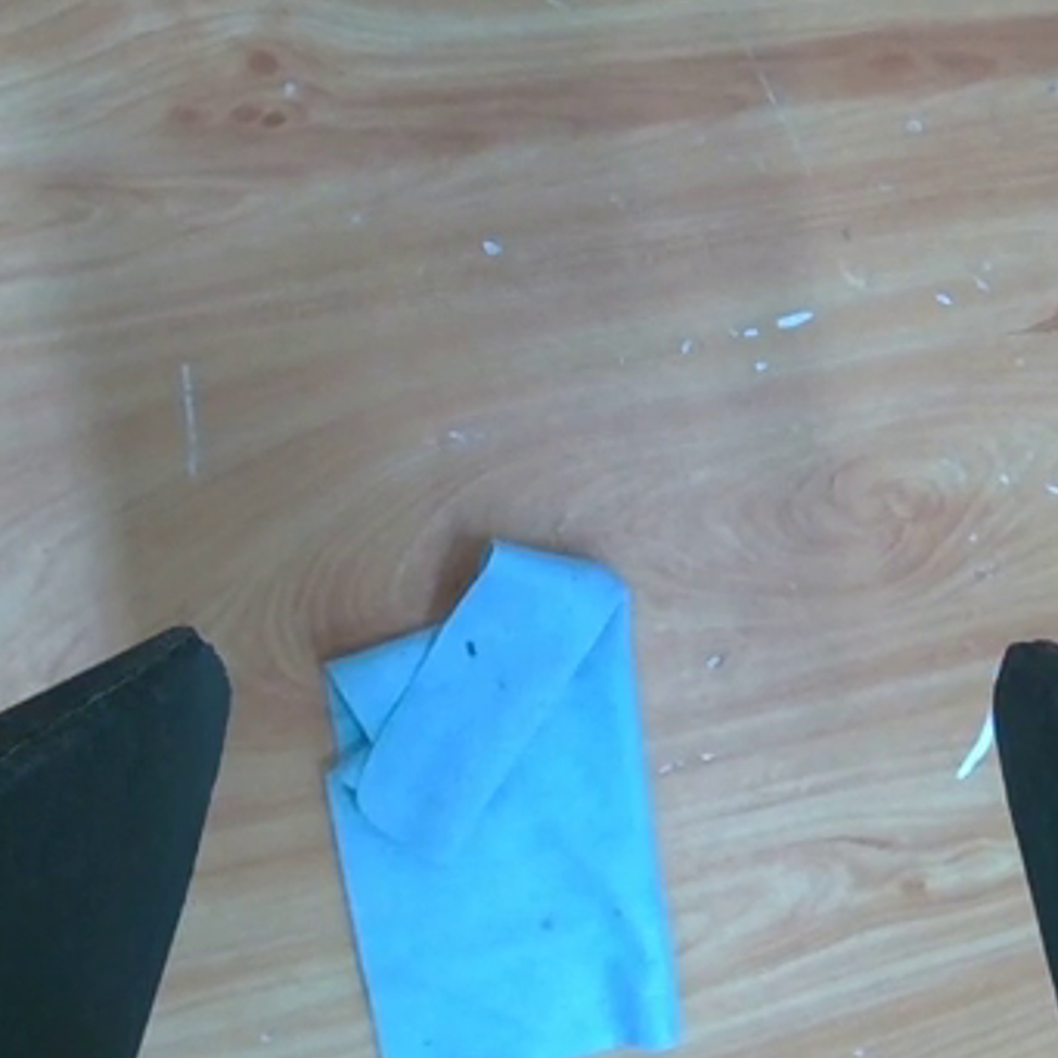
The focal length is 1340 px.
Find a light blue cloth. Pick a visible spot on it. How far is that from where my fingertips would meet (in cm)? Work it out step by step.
Where the fingertips would meet: at (609, 658), depth ~ 14.9 cm
Light blue cloth: at (488, 786), depth ~ 28.0 cm
Ahead = object depth - fingertip depth = 28.0 - 14.9 = 13.1 cm
Right of the fingertips ~ -2.6 cm
Down from the fingertips ~ 4.3 cm
Straight-line distance = sqrt(ahead**2 + right**2 + down**2) = sqrt(13.1**2 + (-2.6)**2 + 4.3**2) = 14.0 cm
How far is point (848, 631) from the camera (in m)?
0.31
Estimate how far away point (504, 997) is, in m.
0.29
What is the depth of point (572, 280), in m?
0.29
